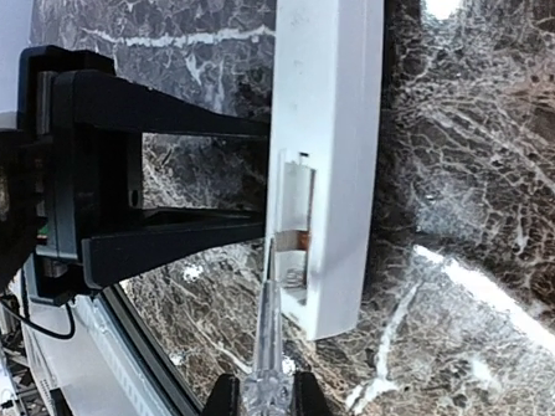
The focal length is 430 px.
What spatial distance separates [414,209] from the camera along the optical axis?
135 mm

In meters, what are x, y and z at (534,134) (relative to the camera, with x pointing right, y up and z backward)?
(0.071, 0.019, -0.101)

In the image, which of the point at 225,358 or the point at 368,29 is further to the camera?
the point at 225,358

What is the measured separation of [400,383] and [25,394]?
366.0 centimetres

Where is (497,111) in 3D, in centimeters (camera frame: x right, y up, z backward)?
(6.3, 2.7, -10.8)

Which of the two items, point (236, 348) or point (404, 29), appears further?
point (236, 348)

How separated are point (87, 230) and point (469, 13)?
14.8 cm

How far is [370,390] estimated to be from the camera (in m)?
0.160

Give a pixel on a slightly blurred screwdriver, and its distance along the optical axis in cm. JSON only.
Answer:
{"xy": [267, 354], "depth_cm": 10.5}

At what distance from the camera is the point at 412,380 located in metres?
0.144

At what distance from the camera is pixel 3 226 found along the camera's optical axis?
0.256 ft

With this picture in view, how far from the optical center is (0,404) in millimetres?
2636

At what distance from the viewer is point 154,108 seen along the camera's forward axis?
0.460ft

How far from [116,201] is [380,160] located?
112 millimetres

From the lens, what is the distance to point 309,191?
13.4 cm

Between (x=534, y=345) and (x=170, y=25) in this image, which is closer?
(x=534, y=345)

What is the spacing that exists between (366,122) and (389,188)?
2.6cm

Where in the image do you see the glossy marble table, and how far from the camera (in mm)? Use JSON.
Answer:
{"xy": [525, 124], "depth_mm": 103}

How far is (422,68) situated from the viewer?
122 millimetres
